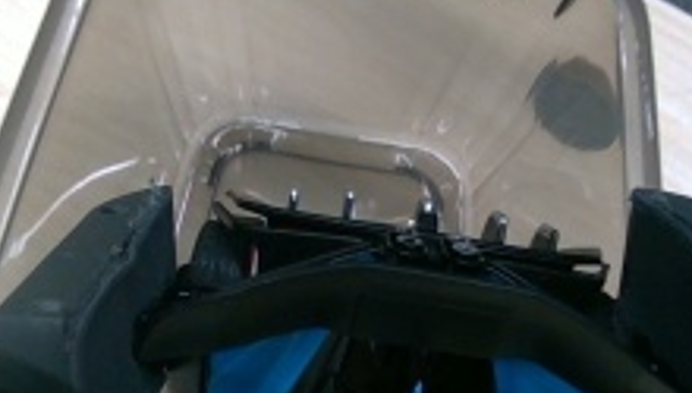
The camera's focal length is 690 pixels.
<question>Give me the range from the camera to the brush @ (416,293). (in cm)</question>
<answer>Roughly 7.6 centimeters from the viewpoint.</answer>
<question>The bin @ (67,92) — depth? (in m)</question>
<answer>The depth is 0.177 meters.</answer>
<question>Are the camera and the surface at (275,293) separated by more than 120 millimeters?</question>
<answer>Nope</answer>
